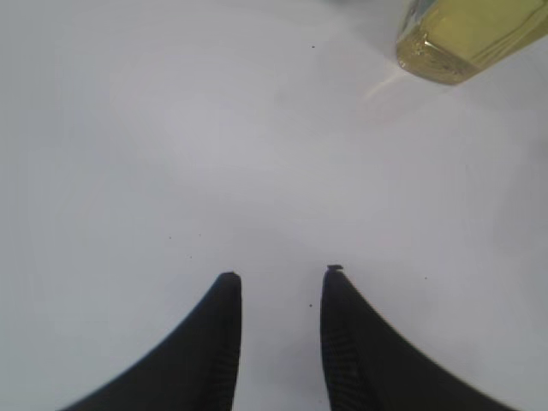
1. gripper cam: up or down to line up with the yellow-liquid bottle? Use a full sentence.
For pointing at the yellow-liquid bottle, the required shift in the wrist image is up.
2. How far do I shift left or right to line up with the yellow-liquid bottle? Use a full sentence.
The TCP must translate sideways to align with the yellow-liquid bottle, by 4.1 inches right.
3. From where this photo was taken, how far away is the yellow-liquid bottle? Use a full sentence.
The photo places the yellow-liquid bottle at a depth of 10.1 inches.
